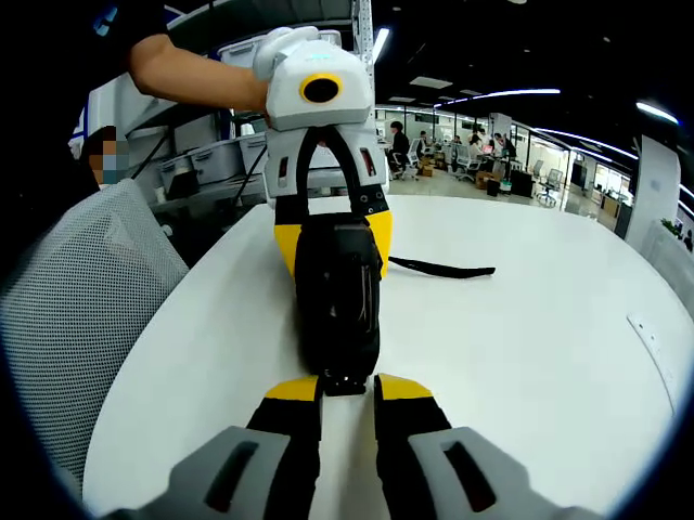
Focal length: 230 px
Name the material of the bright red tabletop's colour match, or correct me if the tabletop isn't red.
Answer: The tabletop is white, not red.
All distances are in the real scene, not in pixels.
Length of the straight line joining the spot at pixel column 365, row 440 and the spot at pixel column 486, row 173? Roughly is fine.
Answer: around 4.92 metres
Which is nearer in depth, the spot at pixel column 225, row 317 or the spot at pixel column 480, row 392?
Answer: the spot at pixel column 480, row 392
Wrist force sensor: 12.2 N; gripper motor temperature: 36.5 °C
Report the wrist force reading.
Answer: The wrist force sensor reads 12.2 N.
Can you tell how far the spot at pixel column 428, row 204 is from the camera? Roughly is fine.
Answer: around 0.44 metres
Please give distance of the spot at pixel column 225, row 317 from the point at column 344, row 385. Roughly is fine.
Answer: around 0.13 metres
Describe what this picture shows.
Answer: A wide-angle view across a white table in an open office, where a person holds a white, black and yellow gripper device that faces the camera's own gripper, with a black item between them.
